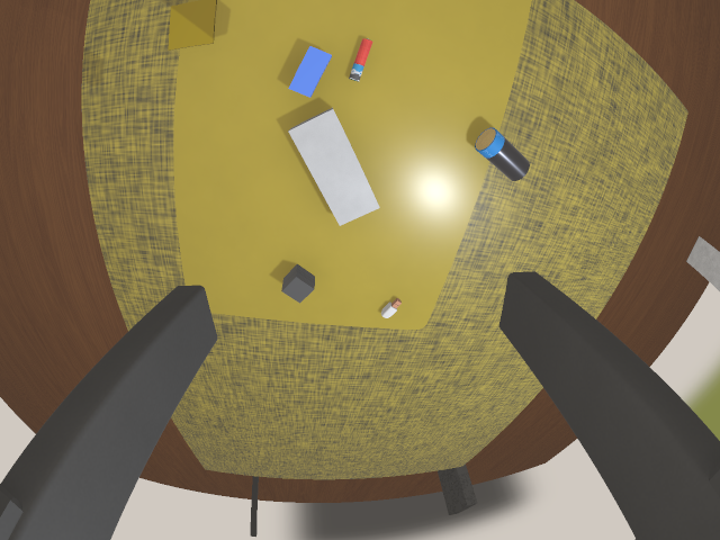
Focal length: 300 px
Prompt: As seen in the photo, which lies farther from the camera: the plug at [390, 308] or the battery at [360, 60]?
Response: The plug is further.

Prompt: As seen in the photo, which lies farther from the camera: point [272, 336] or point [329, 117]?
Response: Point [272, 336] is further.

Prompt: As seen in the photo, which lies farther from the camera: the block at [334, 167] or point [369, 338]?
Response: Point [369, 338] is further.

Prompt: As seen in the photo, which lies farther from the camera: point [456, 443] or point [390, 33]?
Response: Point [456, 443] is further.

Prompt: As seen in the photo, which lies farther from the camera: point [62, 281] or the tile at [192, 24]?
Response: Point [62, 281] is further.

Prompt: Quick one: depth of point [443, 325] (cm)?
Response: About 46.1 cm from the camera.

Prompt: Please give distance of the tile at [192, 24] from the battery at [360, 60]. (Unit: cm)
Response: Around 17.5 cm, point to point.

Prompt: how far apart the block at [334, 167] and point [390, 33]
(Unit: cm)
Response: Roughly 15.1 cm in a straight line.

